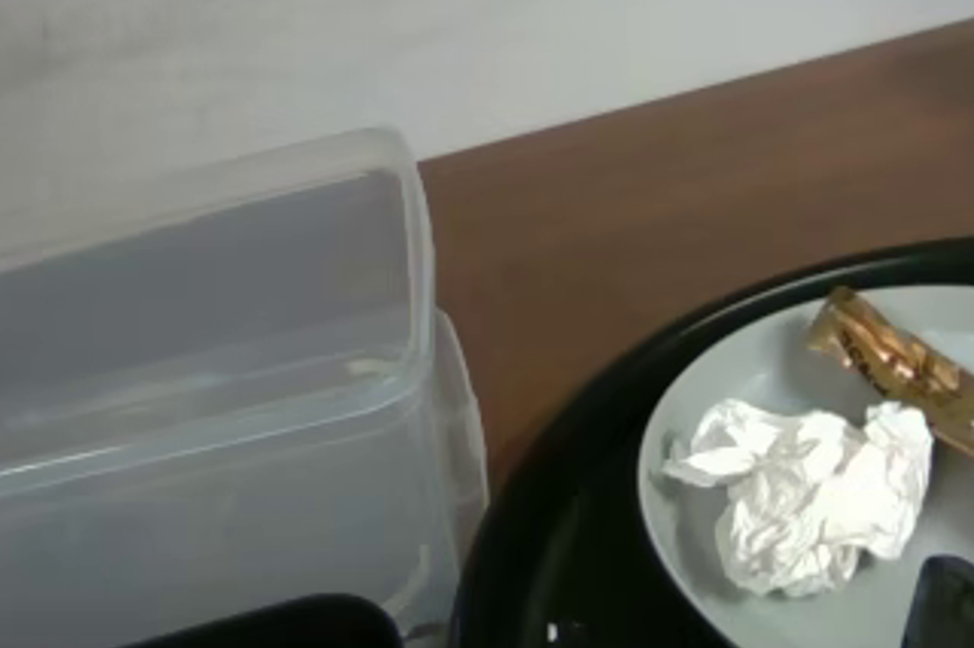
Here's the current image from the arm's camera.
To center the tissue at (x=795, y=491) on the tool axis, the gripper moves 106 millimeters right and 114 millimeters down.
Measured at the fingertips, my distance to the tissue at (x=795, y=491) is 223 millimeters.
